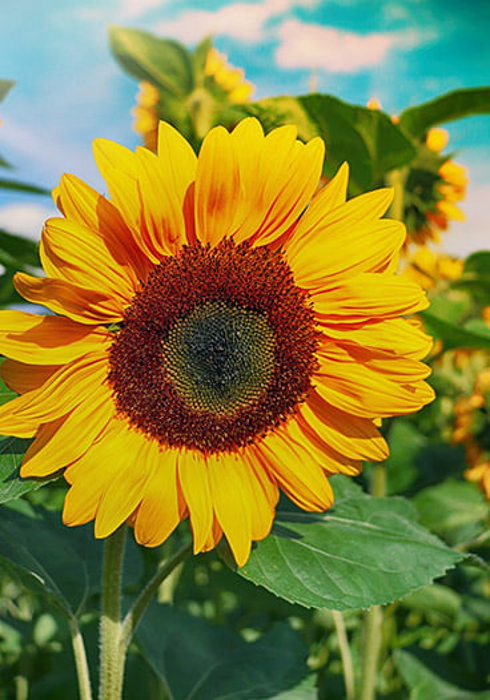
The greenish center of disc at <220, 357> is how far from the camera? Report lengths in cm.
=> About 52.2cm
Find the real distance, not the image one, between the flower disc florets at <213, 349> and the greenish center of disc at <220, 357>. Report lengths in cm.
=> About 0.5cm
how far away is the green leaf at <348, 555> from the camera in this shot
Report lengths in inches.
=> About 20.9in
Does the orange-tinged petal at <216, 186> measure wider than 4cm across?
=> No
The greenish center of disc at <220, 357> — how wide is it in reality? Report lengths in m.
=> About 0.049m
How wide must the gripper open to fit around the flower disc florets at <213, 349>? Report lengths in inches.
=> About 3.7in
